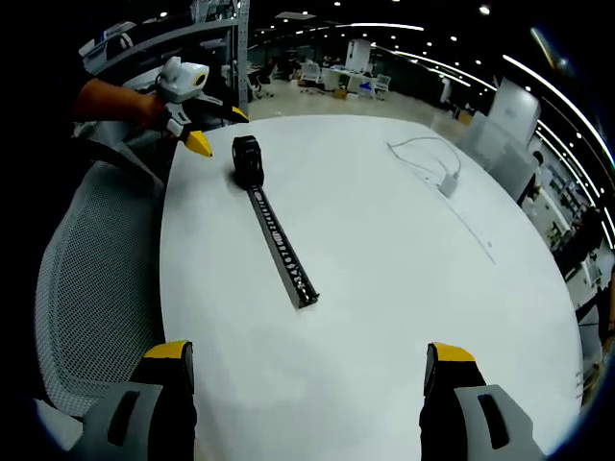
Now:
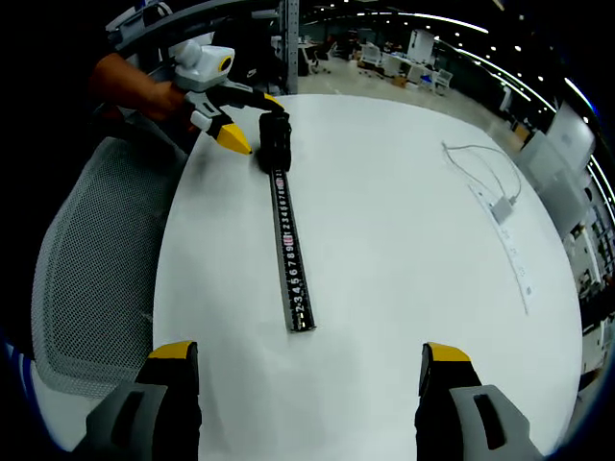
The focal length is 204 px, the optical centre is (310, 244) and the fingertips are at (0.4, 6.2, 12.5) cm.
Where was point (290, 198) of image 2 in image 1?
[270, 205]
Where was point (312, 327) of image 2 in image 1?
[315, 296]
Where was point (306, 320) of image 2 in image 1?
[308, 293]
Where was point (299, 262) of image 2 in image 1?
[290, 251]
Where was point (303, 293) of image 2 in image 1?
[300, 273]
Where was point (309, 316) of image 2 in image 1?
[310, 289]
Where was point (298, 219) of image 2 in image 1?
[281, 221]
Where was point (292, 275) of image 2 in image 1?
[288, 262]
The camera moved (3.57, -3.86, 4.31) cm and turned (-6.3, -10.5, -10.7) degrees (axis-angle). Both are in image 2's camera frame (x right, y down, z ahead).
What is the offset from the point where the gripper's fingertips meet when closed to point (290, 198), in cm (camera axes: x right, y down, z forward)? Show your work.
Match in image 1: (270, 205)
Lens distortion: small
With the camera's turn undone = (270, 205) rotated by (6.3, 10.5, 10.7) degrees = (317, 179)
Parallax in x = 317 - 290 = 27 px
Pixels from centre = 317 - 310 = 7 px
Depth = (focal length * move right - pixels from centre * move ahead) / parallax = (204 * 3.57 - 7 * 4.31) / 27 = (728.28 - 30.17) / 27 = 698.11 / 27 = 25.9 cm
Right of the camera ≈ -2.6 cm
Down from the camera ≈ -6.0 cm
From the fingertips = (right, down, depth) - fingertips = (-2.6, -6.0, 25.9) - (0.4, 6.2, 12.5) = (-3.0, -12.2, 13.4) cm
Is that point where the fingertips would close? no
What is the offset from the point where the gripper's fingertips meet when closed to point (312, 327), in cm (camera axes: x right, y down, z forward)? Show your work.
Match in image 1: (315, 296)
Lens distortion: small
With the camera's turn undone = (315, 296) rotated by (6.3, 10.5, 10.7) degrees = (345, 277)
Parallax in y = 277 - 327 = -50 px
Pixels from centre = 277 - 244 = 33 px
Depth = (focal length * move down - pixels from centre * move ahead) / parallax = (204 * (-3.86) - 33 * 4.31) / (-50) = (-787.44 - 142.23) / (-50) = -929.67 / (-50) = 18.6 cm
Right of the camera ≈ 0.2 cm
Down from the camera ≈ 8.0 cm
From the fingertips = (right, down, depth) - fingertips = (0.2, 8.0, 18.6) - (0.4, 6.2, 12.5) = (-0.2, 1.8, 6.1) cm
Is that point where the fingertips would close? no
